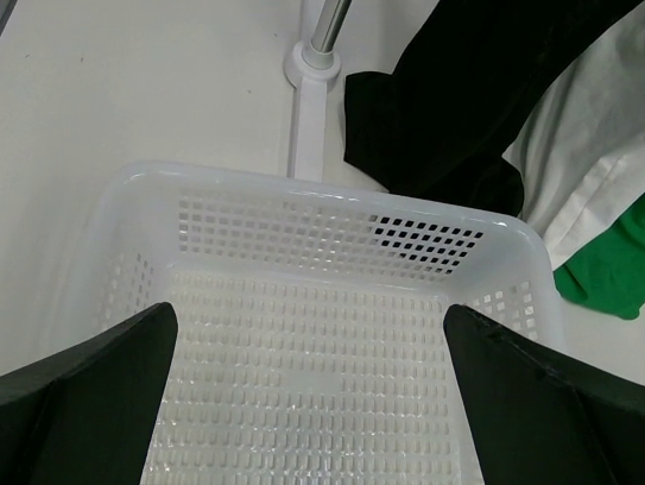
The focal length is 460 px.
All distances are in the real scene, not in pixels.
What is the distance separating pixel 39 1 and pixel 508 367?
580 mm

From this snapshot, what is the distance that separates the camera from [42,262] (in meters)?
0.383

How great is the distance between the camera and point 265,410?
0.375 m

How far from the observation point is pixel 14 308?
364mm

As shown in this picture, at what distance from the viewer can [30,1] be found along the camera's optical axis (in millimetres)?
481

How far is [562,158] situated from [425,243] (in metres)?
0.169

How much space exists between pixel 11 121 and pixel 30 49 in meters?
0.087

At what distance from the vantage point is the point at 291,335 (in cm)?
40.5

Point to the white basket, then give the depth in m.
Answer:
[330, 193], 0.348 m

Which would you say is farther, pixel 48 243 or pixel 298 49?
pixel 298 49

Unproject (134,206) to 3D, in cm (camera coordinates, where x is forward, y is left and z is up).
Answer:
(33.0, 13.4, 2.6)

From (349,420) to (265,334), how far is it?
10.2cm

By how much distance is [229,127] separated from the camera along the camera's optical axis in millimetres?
478

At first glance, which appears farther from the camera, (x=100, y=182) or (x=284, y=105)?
(x=284, y=105)

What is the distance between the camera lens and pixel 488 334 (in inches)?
4.56

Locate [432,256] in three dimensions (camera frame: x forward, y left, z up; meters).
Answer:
(0.410, -0.097, -0.012)

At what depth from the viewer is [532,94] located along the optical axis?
1.174 ft

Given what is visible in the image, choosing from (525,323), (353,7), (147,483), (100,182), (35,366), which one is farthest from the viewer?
(353,7)
